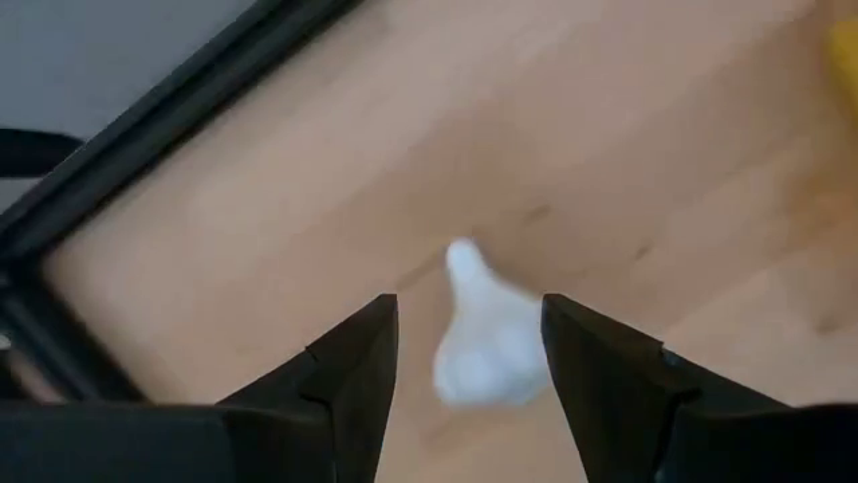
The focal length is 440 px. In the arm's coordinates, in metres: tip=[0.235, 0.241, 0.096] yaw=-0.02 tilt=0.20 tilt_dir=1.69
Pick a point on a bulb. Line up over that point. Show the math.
Bulb: at (489, 357)
Spot straight below the gripper: (461, 260)
Error right in the image ≈ 0.011 m
Error up in the image ≈ -0.035 m
Image right, in the arm's axes = (cos(yaw), sin(yaw)) = (cos(-0.02), sin(-0.02)) = (1.000, -0.020)
Image up, in the arm's axes = (-sin(yaw), cos(yaw)) = (0.020, 1.000)
Move = error right · image right + error up · image up = 0.011 · (1.000, -0.020) + (-0.035) · (0.020, 1.000) = (0.010, -0.035) m
New position = tip + move = (0.235, 0.241) + (0.010, -0.035) = (0.245, 0.206) m
Length of the move = √(0.010² + (-0.035)²) = 0.036 m
Already lined up (within 0.02 m)? 0.036 ≥ 0.02, so no
